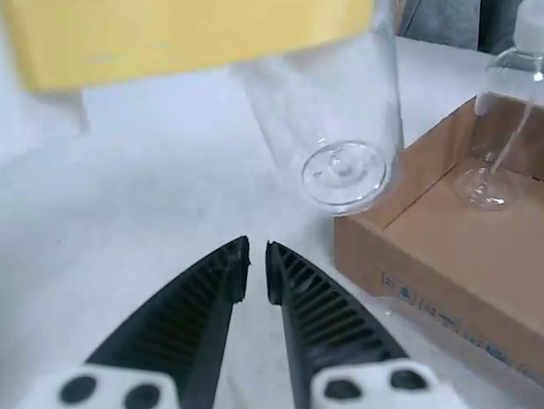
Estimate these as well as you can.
What's the distance from my viewpoint to pixel <32, 224> in cm? Tell me briefly. -> Somewhere near 32 cm.
What's the distance from my viewpoint to pixel <63, 170> in cm? Tell me briefly. -> Somewhere near 37 cm.
What's the distance from my viewpoint to pixel <423, 60> in cm? Tell me briefly. -> Somewhere near 48 cm.
